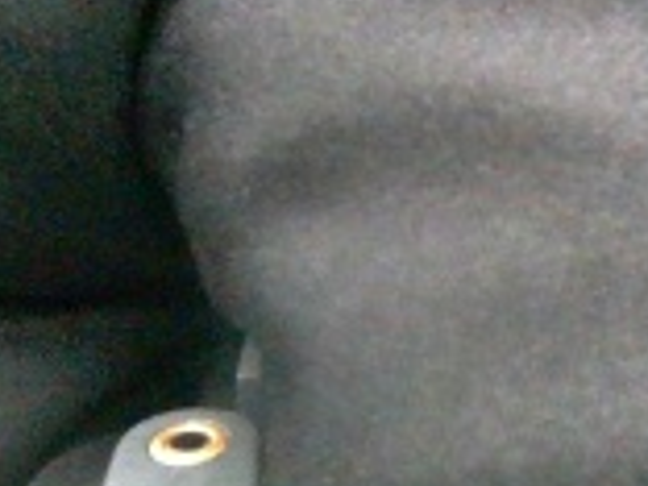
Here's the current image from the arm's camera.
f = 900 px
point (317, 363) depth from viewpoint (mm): 71
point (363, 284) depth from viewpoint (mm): 71
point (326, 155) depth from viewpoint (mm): 73
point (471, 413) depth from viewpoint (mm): 66
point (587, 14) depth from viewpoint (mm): 70
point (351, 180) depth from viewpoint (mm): 72
